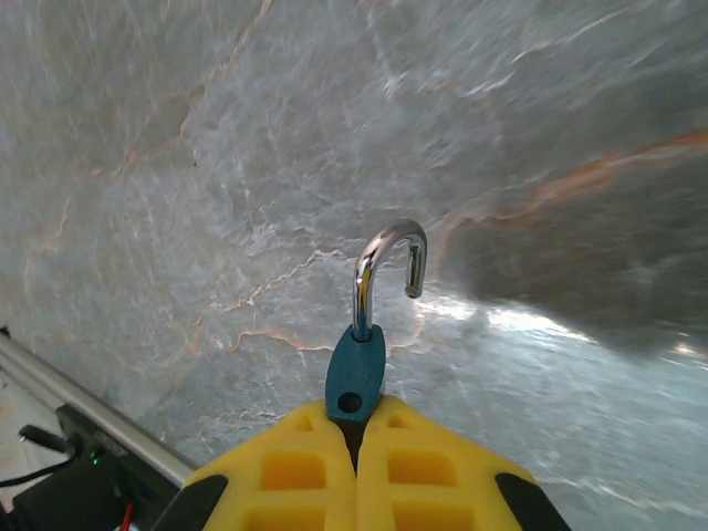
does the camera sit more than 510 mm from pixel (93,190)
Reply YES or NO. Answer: NO
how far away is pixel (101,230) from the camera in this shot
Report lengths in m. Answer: ~0.253 m
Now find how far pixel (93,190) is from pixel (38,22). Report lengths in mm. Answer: ~90 mm
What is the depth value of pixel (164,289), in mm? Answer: ~228 mm
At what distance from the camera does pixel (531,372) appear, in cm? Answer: ~11.8 cm
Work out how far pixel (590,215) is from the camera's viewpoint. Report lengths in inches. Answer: ~3.9 in
